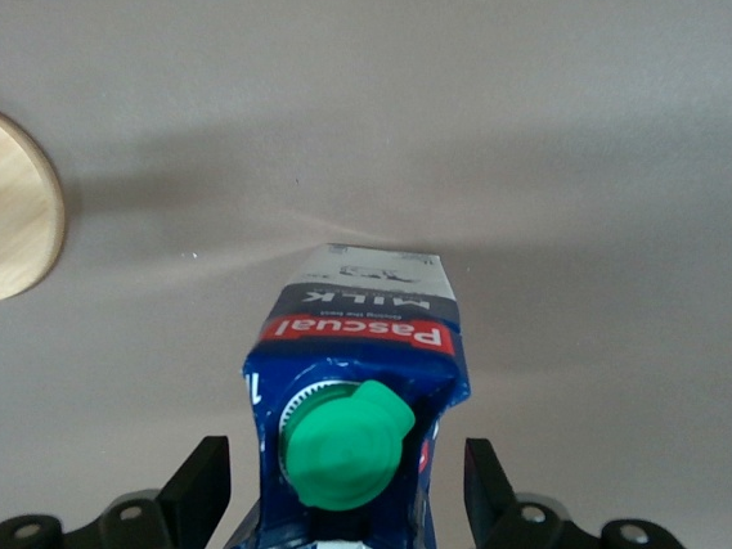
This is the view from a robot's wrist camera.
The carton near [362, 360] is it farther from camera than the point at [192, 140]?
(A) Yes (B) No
(B)
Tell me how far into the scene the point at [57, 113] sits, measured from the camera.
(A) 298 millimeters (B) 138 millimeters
(A)
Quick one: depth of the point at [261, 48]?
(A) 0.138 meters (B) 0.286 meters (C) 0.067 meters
(B)
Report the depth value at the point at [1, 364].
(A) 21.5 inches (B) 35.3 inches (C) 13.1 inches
(C)
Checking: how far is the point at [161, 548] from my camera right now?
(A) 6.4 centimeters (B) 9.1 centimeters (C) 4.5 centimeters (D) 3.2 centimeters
(B)
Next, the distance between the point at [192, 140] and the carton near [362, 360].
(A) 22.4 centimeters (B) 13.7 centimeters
(A)
